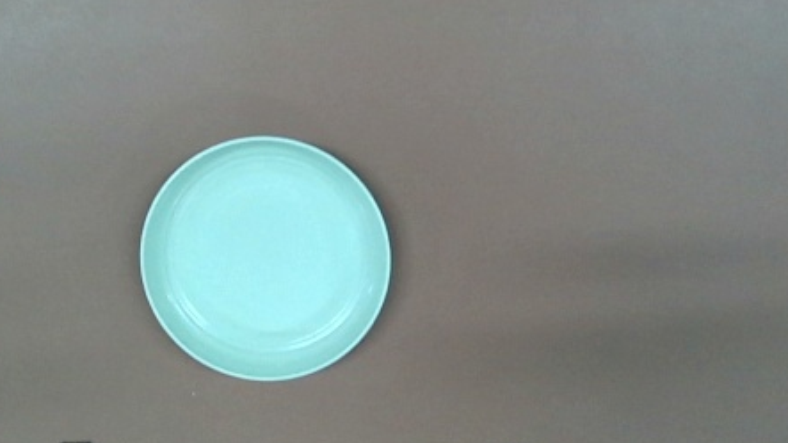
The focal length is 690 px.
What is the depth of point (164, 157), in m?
0.558
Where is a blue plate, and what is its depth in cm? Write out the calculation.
Position in the image: (264, 244)
Endpoints: (141, 258), (390, 258)
Apparent size = 390 - 141 = 249 px
Physical size ~ 19.9 cm
Distance = focal length * physical size / apparent size = 690 * 19.9 / 249 = 55.1 cm
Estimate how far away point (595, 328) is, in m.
0.578
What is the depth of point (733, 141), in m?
0.551
